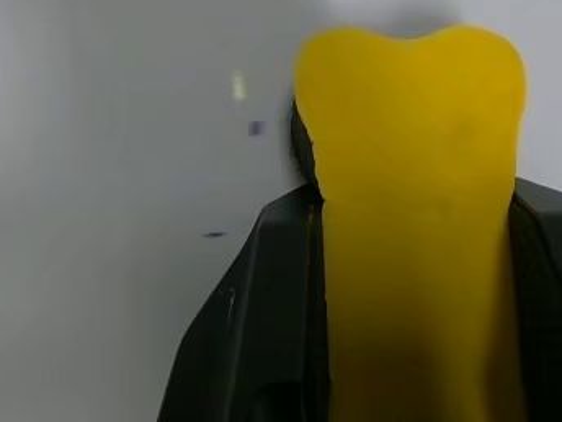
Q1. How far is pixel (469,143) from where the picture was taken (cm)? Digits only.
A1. 8.2

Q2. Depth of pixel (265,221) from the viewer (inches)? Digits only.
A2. 3.2

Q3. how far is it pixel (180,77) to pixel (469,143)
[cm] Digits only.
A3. 5.4

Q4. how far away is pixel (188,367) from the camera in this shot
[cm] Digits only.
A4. 6.7

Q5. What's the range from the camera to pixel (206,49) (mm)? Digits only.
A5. 111

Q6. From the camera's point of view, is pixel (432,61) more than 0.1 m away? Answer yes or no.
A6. No

